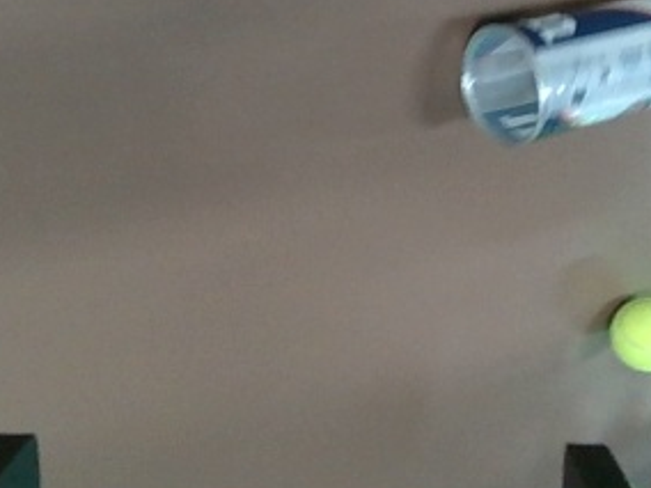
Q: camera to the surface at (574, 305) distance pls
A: 80.1 cm
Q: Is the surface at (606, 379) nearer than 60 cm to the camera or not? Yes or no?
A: No
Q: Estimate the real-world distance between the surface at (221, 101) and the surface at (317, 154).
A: 8.1 cm
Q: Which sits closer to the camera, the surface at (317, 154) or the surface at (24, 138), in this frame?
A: The surface at (24, 138)
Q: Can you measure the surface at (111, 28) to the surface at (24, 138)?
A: 7.0 cm
